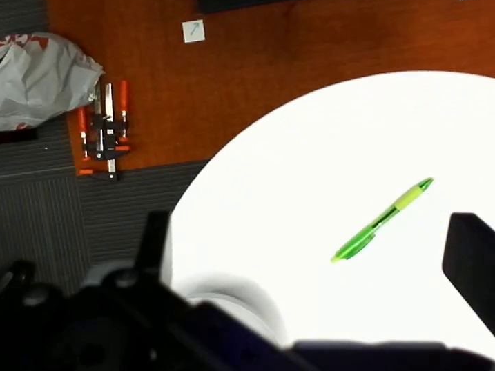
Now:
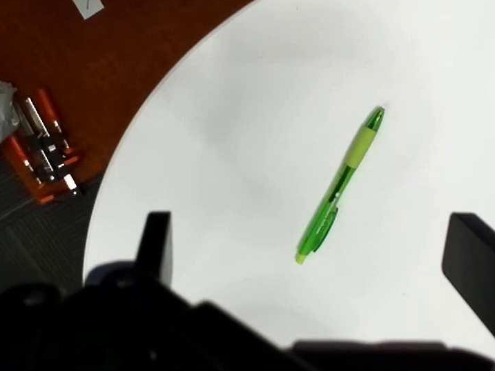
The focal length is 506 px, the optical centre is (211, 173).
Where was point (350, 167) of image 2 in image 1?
[396, 209]
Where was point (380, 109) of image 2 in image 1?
[430, 179]
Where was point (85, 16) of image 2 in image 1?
[186, 39]
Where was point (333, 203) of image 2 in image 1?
[374, 230]
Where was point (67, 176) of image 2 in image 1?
[111, 159]
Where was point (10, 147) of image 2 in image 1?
[74, 117]
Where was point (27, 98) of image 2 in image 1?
[108, 84]
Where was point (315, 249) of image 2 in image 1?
[349, 257]
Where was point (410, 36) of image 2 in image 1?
[468, 138]
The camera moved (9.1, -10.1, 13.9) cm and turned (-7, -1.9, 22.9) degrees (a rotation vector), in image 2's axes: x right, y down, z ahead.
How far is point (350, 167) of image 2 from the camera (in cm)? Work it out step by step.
Match in image 1: (396, 209)
Lens distortion: small
With the camera's turn undone = (396, 209) rotated by (7, 1.9, -22.9) degrees = (403, 69)
Shift in y = 69 - 167 = -98 px
Pixels from centre = 69 - 173 = -104 px
Depth = (focal length * move down - pixels from centre * move ahead) / shift = (506 * (-10.1) - (-104) * 13.9) / (-98) = (-5110.6 - (-1445.6)) / (-98) = -3665 / (-98) = 37.4 cm
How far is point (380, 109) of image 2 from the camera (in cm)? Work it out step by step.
Match in image 1: (430, 179)
Lens distortion: small
With the camera's turn undone = (430, 179) rotated by (7, 1.9, -22.9) degrees = (426, 26)
Shift in y = 26 - 109 = -83 px
Pixels from centre = 26 - 173 = -147 px
Depth = (focal length * move down - pixels from centre * move ahead) / shift = (506 * (-10.1) - (-147) * 13.9) / (-83) = (-5110.6 - (-2043.3)) / (-83) = -3067.3 / (-83) = 37.0 cm
